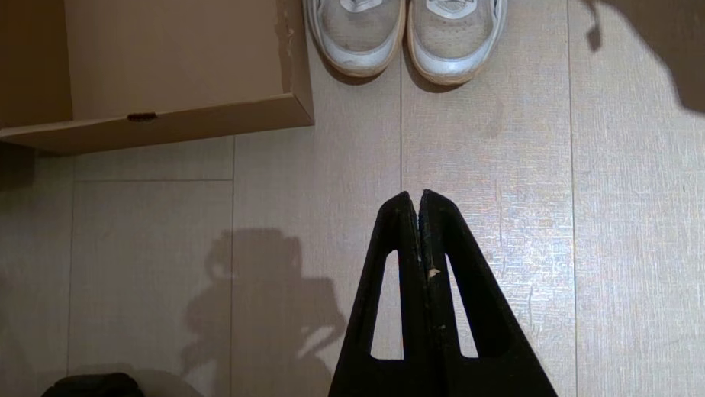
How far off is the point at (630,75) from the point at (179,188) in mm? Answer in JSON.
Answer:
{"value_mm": 567}
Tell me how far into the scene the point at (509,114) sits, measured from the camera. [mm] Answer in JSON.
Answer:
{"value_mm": 592}
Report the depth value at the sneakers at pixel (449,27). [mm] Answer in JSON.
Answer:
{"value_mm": 550}
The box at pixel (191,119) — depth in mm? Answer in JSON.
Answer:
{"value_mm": 537}
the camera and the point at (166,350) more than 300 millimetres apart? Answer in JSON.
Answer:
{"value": true}
